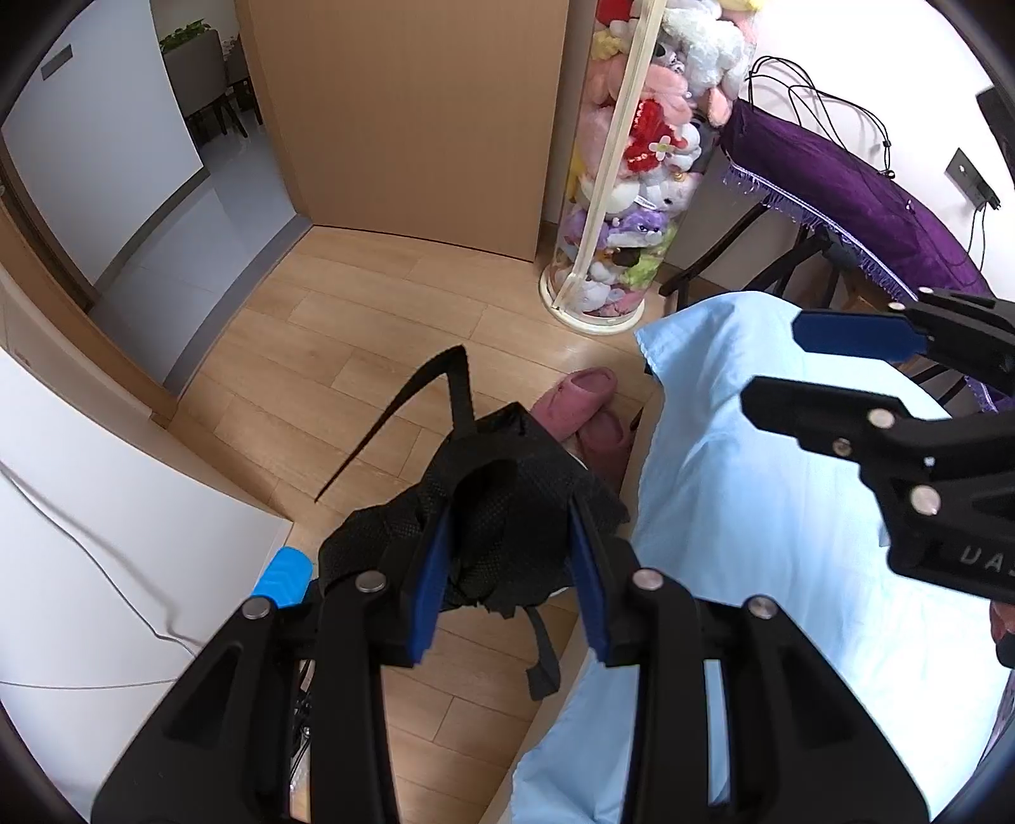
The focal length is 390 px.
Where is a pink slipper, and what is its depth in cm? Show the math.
Location: (583, 393)
Edges: (560, 381), (592, 416)
Size in pixels = sqrt((592 - 560)^2 + (416 - 381)^2) = 47 px
Actual size: about 9.9 cm
Depth = focal length * actual size / size in pixels = 390 * 9.9 / 47 = 82.1 cm
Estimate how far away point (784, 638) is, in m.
0.051
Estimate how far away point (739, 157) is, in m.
0.439
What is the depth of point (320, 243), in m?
1.089
